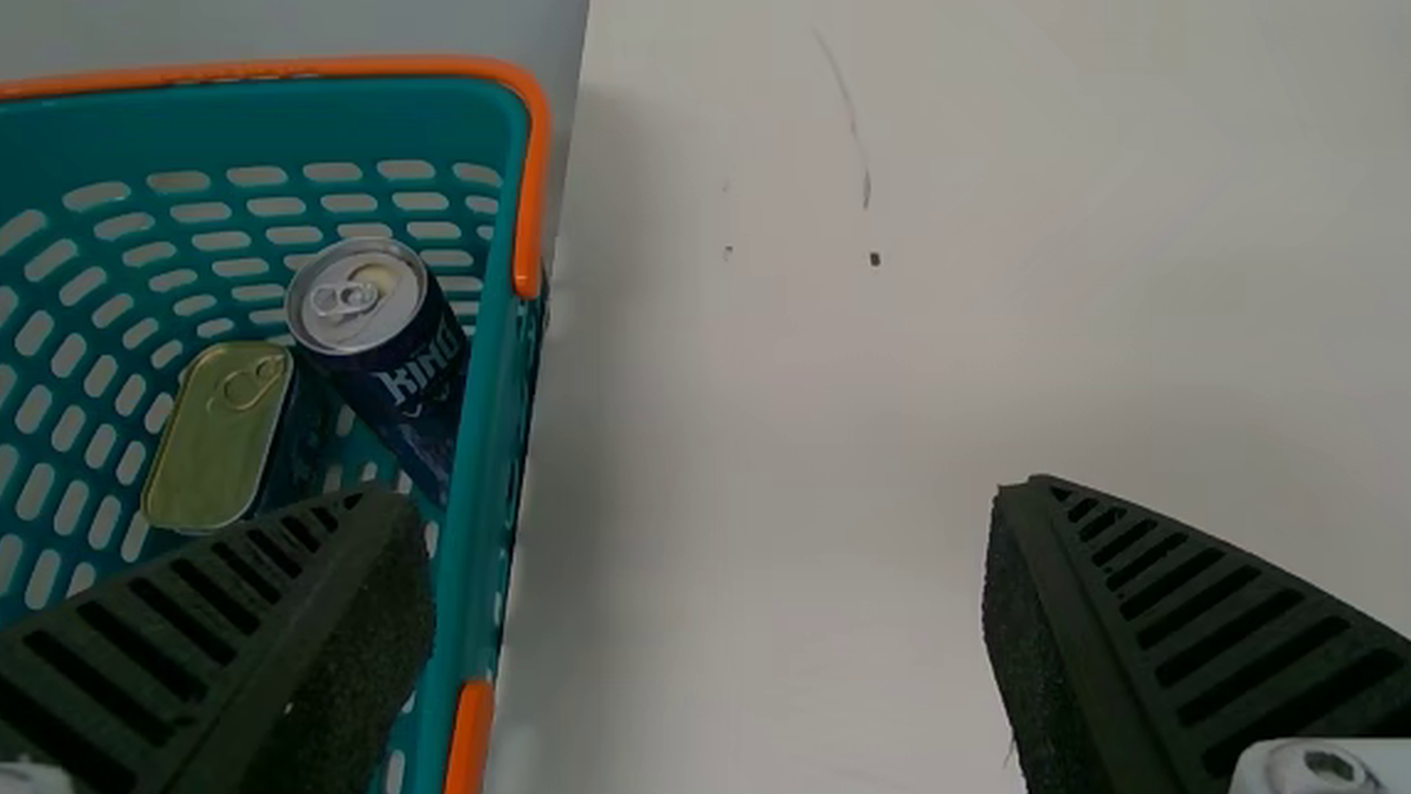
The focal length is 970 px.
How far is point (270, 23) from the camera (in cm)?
54.8
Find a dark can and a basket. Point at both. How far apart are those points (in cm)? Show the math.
Dark can: at (368, 311), depth ≈ 36.4 cm
Basket: at (156, 200), depth ≈ 42.9 cm
Difference across the image ≈ 13.7 cm
Depth difference = 42.9 − 36.4 = 6.5 cm
Straight-line distance = √(difference across the image² + depth difference²) = √(13.7² + 6.5²) = 15.2 cm
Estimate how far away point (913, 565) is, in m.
0.325
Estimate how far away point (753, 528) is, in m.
0.333
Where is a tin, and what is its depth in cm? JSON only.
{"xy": [247, 420], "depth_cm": 46.6}
